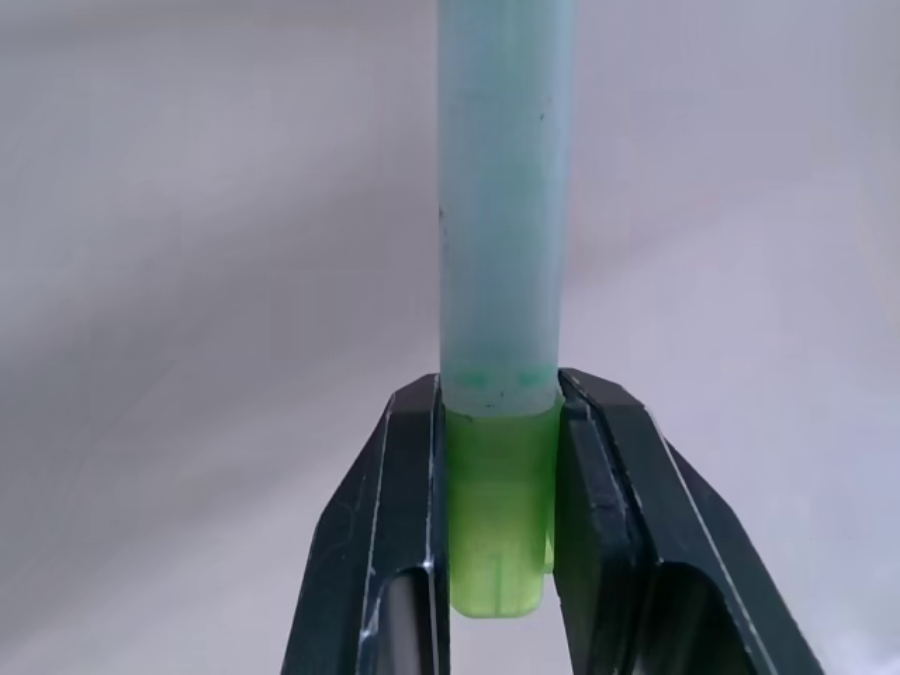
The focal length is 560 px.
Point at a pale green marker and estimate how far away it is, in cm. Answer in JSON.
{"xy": [504, 83], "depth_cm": 6.8}
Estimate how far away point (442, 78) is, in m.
0.07
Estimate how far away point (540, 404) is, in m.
0.08
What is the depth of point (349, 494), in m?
0.07
